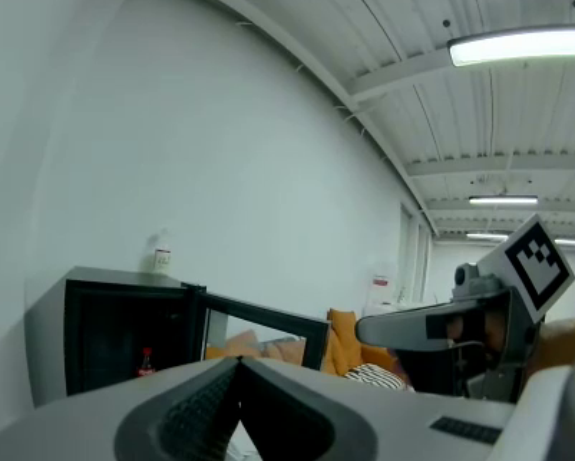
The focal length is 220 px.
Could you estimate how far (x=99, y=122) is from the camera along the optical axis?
0.62 metres

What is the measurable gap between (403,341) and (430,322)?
0.086 feet

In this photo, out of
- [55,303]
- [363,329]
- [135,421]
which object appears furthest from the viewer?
[55,303]

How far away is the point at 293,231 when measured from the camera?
151.1 centimetres

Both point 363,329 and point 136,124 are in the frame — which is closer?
point 363,329

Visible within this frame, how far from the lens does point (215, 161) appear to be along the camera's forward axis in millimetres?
1053

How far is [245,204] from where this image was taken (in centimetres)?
119.9

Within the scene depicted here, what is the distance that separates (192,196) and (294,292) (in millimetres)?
968

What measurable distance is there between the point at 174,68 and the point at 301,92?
1.07m

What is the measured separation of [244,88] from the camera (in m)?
1.22

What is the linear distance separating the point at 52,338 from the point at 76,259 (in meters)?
0.32

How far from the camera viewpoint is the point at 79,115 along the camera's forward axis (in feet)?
1.82

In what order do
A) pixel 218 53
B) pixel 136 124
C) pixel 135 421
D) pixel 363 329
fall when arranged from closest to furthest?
pixel 135 421, pixel 363 329, pixel 136 124, pixel 218 53

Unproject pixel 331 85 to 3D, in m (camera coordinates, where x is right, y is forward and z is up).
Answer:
(0.428, 1.765, 1.248)

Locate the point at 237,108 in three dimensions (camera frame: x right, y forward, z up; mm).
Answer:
(-263, 1169, 718)

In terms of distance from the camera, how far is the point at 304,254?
1.61 meters

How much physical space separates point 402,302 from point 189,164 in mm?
3872

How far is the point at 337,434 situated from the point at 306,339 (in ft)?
1.37

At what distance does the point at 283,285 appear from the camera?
1422 mm

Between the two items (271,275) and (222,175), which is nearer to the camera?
(222,175)

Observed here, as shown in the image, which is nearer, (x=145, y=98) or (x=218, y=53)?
(x=145, y=98)

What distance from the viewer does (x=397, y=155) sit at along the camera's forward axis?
10.175 feet

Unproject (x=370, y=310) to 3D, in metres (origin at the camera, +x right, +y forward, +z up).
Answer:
(0.985, 2.417, -0.897)
